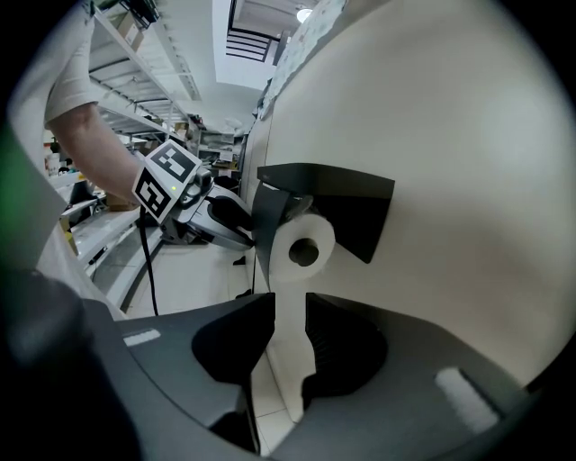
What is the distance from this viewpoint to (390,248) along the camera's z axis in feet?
0.41

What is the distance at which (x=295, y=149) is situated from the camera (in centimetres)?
34.4

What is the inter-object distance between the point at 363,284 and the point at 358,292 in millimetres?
14

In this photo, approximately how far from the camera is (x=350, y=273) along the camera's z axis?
6.91 inches

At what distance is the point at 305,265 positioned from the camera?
0.487ft

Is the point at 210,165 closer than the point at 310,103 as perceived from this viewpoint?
No

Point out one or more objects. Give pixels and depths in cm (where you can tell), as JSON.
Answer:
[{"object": "cream wall", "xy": [459, 162]}, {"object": "toilet paper roll", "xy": [301, 245], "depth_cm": 14.2}, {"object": "black holder", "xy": [328, 185], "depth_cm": 9.7}]

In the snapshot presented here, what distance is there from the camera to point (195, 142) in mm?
2583

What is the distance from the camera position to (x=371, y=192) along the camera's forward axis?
0.368 feet

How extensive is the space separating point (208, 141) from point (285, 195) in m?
3.89

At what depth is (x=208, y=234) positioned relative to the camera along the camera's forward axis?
17.9 centimetres

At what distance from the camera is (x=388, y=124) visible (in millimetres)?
114

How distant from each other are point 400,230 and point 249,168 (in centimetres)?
154.1

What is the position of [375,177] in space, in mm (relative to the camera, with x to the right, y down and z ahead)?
(85, -46, 112)

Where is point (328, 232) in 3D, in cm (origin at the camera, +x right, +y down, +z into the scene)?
(4.5, 0.7, 14.5)

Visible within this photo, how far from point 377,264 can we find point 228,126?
378.3cm

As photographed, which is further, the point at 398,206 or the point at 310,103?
the point at 310,103

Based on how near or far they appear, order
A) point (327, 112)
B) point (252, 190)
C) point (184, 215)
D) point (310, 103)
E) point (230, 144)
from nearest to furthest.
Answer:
1. point (184, 215)
2. point (327, 112)
3. point (310, 103)
4. point (252, 190)
5. point (230, 144)
